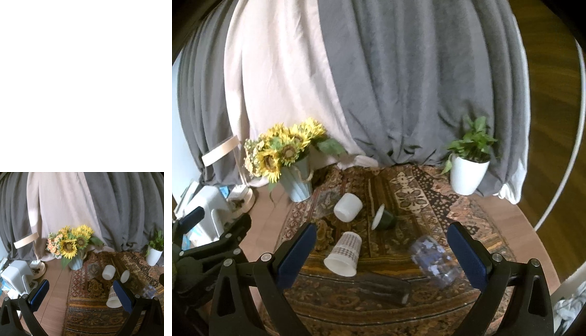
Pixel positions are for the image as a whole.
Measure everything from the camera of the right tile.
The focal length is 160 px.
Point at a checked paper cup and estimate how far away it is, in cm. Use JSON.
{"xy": [344, 255], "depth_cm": 29.3}
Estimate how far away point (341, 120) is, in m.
0.56
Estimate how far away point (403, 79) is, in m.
0.45
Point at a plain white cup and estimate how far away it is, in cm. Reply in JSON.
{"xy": [348, 206], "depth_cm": 42.6}
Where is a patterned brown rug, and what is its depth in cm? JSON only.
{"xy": [420, 197], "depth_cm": 53.3}
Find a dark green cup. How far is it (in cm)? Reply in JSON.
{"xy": [383, 217], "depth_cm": 38.7}
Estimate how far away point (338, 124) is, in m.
0.53
